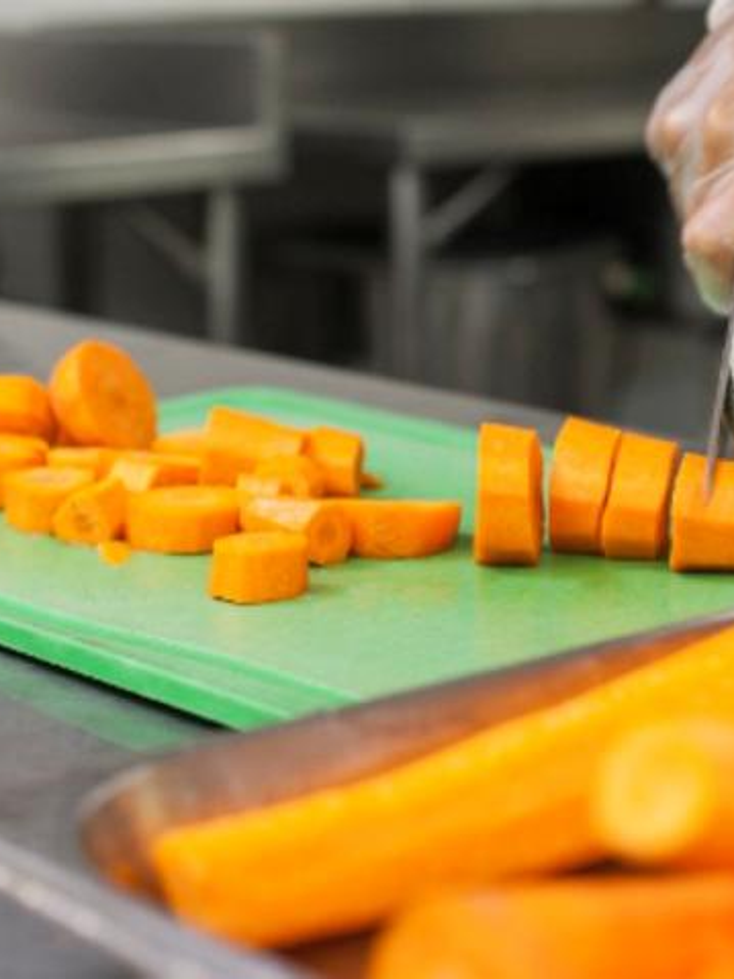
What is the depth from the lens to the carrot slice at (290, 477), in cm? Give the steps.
Edges: (263, 458), (326, 495)
Actual span across the line of sight ≈ 2.4 cm
Apparent span = √((326 - 263)² + (495 - 458)²) = 73 px
Focal length ≈ 3530 px
Depth = focal length × actual span / apparent span = 3530 × 2.4 / 73 = 116.1 cm
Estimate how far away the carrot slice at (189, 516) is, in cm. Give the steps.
Edges: (125, 520), (239, 520)
Actual span across the line of sight ≈ 3.7 cm
Apparent span = 239 - 125 = 114 px
Depth = focal length × actual span / apparent span = 3530 × 3.7 / 114 = 114.6 cm
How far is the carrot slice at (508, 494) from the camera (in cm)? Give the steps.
Edges: (513, 425), (507, 566)
Actual span across the line of sight ≈ 4.5 cm
Apparent span = √((513 - 507)² + (566 - 425)²) = 141 px
Depth = focal length × actual span / apparent span = 3530 × 4.5 / 141 = 112.7 cm
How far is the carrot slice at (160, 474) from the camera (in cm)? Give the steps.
Edges: (107, 472), (202, 472)
Actual span across the line of sight ≈ 3.1 cm
Apparent span = 202 - 107 = 95 px
Depth = focal length × actual span / apparent span = 3530 × 3.1 / 95 = 115.2 cm
